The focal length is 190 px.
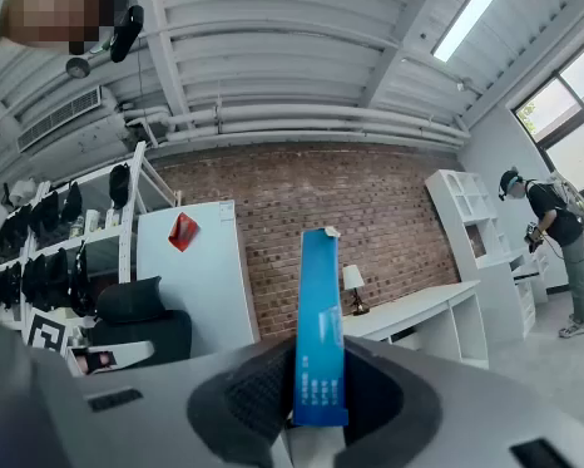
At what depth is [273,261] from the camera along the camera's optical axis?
147.5cm

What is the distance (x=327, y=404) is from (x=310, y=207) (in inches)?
64.11

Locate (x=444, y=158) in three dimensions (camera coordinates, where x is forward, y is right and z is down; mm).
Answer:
(2196, 2223, -1171)

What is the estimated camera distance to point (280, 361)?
0.083 meters

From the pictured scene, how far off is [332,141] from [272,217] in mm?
1149

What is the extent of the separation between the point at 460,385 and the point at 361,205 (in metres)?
1.829

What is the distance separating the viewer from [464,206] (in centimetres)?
153.1

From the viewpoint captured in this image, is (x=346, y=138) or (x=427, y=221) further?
(x=346, y=138)

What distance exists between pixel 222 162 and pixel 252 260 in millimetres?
989

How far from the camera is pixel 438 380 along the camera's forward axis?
4.5cm

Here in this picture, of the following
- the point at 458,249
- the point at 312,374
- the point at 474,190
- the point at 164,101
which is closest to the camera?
the point at 312,374

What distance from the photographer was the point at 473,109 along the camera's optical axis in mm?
1735

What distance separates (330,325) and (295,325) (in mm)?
1384

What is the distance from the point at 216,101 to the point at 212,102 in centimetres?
3.9

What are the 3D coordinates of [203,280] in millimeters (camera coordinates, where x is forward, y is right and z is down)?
(799, -394, 200)

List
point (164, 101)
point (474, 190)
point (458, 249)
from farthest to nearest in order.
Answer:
1. point (474, 190)
2. point (458, 249)
3. point (164, 101)

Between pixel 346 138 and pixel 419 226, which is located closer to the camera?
pixel 419 226

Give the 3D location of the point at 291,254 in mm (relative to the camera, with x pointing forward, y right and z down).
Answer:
(1509, -7, 160)

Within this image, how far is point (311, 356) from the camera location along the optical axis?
87mm

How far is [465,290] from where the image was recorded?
0.898 m

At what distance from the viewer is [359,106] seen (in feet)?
6.110

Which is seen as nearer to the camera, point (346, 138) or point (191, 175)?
point (191, 175)

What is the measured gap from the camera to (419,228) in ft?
5.629
